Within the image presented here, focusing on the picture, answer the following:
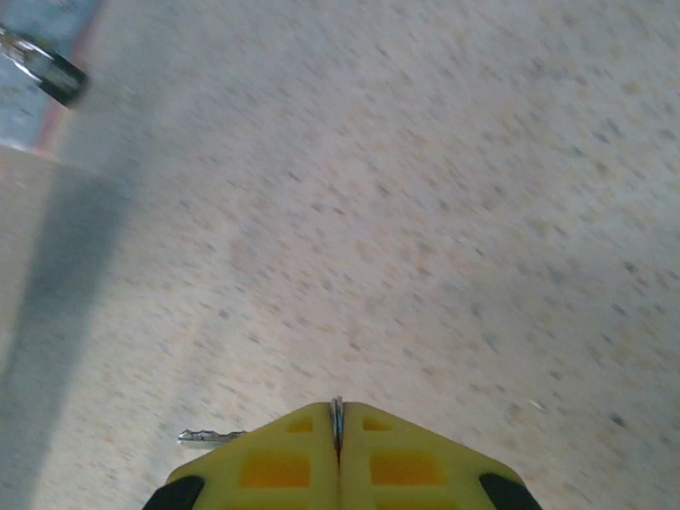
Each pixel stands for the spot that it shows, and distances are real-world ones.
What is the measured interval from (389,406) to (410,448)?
0.277 feet

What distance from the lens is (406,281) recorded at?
158 millimetres

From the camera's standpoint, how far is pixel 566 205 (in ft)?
0.432

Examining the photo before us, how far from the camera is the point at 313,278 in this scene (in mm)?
183

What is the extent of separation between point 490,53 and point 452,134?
3.0 cm

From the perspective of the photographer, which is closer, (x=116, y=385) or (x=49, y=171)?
(x=116, y=385)

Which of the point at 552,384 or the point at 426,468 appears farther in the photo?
the point at 552,384

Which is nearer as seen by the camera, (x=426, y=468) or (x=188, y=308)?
(x=426, y=468)

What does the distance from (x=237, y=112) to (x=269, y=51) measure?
3.5 centimetres

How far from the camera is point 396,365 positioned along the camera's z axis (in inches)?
6.06

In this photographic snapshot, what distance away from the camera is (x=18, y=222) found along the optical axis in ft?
1.318

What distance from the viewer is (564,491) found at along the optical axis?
11.8 cm

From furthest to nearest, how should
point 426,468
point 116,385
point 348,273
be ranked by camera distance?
point 116,385, point 348,273, point 426,468

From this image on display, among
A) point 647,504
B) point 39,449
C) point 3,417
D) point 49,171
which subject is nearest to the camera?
point 647,504

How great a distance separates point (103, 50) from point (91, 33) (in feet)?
0.130

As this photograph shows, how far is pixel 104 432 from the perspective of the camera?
0.834 feet

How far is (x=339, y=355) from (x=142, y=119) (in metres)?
0.223

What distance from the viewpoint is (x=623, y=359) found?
0.116 m

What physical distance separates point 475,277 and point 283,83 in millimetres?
136

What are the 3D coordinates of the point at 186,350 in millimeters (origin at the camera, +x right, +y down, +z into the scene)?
(-78, 49, 223)

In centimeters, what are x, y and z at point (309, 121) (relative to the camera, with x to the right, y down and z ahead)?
(-1.4, -6.0, 20.1)

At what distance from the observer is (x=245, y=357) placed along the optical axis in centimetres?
19.8

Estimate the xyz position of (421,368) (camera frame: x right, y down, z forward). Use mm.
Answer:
(27, 38, 148)
